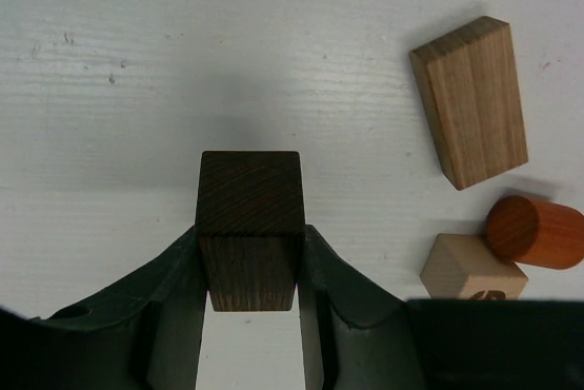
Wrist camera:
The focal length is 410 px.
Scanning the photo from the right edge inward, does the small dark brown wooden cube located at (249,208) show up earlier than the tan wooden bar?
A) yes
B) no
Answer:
B) no
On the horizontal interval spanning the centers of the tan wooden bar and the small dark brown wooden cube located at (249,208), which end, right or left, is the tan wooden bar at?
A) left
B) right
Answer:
B) right
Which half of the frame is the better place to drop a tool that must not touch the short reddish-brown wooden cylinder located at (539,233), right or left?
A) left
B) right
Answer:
A) left
